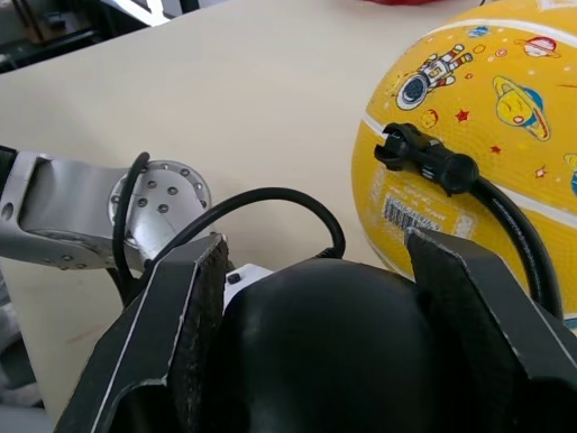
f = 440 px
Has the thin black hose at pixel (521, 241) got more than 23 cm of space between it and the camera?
no
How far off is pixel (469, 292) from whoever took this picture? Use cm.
approx. 7.0 cm
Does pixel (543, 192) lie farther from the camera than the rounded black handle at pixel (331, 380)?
yes
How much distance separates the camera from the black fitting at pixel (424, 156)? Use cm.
approx. 16.9 cm
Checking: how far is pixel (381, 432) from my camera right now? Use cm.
approx. 6.4 cm
